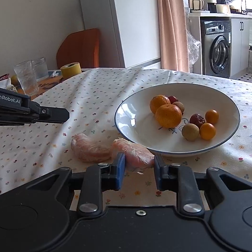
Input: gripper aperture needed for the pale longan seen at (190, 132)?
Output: 28 mm.
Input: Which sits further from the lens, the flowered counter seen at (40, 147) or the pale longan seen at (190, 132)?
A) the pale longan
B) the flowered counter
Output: B)
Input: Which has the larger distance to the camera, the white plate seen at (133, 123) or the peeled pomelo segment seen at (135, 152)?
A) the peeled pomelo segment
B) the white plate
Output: B)
